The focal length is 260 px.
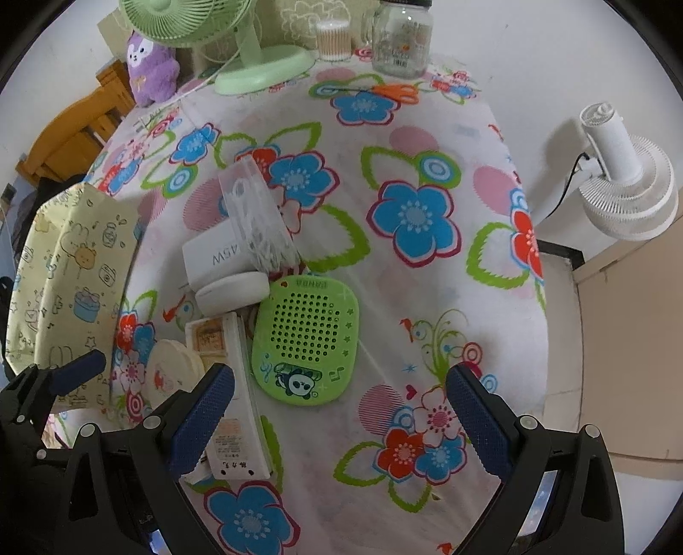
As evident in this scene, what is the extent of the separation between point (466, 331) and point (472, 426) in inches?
4.31

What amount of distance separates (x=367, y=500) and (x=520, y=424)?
14.3cm

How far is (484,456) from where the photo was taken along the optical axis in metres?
0.069

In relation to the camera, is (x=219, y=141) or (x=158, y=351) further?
(x=219, y=141)

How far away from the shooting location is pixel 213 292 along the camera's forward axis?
0.162 m

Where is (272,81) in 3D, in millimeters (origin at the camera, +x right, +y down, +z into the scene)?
(-99, -316, 290)

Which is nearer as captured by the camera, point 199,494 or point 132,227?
point 199,494

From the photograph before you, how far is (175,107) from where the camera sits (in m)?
0.312

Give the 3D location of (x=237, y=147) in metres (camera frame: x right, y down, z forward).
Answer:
(-0.116, -0.165, 0.251)

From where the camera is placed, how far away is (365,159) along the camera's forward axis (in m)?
0.231

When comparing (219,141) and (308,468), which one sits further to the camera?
(219,141)

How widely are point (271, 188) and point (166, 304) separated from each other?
5.68 inches

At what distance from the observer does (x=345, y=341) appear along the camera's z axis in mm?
175

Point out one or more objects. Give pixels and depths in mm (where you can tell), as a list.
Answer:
- white fan (618, 188)
- long white box (243, 420): 153 mm
- green fan (255, 64)
- green panda speaker (305, 341): 177 mm

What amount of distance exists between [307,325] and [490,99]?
0.593 meters

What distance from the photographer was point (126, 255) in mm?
202

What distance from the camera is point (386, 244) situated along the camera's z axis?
20.3 centimetres

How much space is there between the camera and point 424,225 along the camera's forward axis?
207mm
